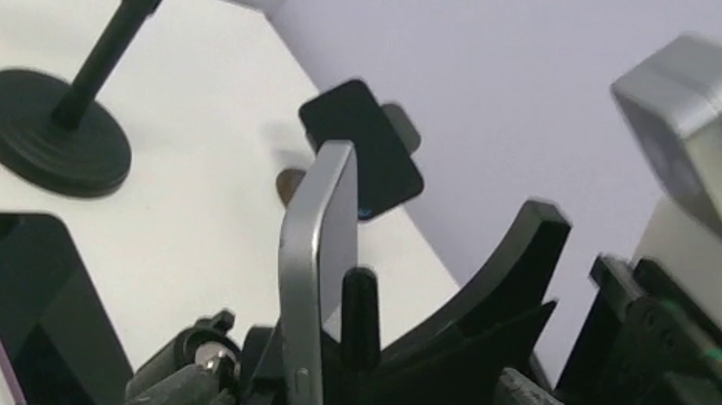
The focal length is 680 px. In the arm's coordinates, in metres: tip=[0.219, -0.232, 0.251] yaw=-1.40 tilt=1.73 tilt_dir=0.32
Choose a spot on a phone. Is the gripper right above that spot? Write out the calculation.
Phone: pixel (319, 272)
Where the gripper would land: below the image
Gap right in the image ≈ -0.021 m
Gap up in the image ≈ 0.006 m
Image right, in the arm's axes = (cos(yaw), sin(yaw)) = (cos(-1.40), sin(-1.40)) = (0.170, -0.985)
Image up, in the arm's axes = (-sin(yaw), cos(yaw)) = (0.985, 0.170)
Move = gap right × image right + gap up × image up = -0.021 × (0.170, -0.985) + 0.006 × (0.985, 0.170) = (0.002, 0.022) m
Target = tip + move = (0.219, -0.232) + (0.002, 0.022) = (0.221, -0.210) m
Length of the move = √(0.002² + 0.022²) = 0.022 m
Lined up (within 0.02 m)? 0.022 ≥ 0.02, so no
